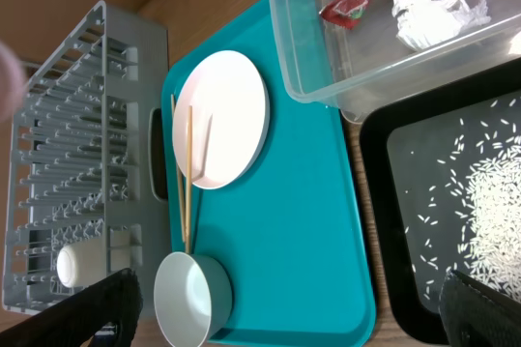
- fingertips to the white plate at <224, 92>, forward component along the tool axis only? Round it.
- 37 cm
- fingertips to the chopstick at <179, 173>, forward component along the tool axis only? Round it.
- 36 cm
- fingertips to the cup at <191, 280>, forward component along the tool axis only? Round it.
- 27 cm
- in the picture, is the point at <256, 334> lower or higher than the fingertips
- Lower
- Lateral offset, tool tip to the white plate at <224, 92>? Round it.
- 9 cm left
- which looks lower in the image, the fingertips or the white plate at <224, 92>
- The fingertips
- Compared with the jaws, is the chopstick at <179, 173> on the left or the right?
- Left
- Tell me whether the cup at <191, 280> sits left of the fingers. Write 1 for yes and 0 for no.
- 1
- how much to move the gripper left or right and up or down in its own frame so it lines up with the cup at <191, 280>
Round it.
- 14 cm left, then 26 cm down
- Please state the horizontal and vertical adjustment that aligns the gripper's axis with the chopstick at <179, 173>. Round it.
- 17 cm left, then 13 cm down
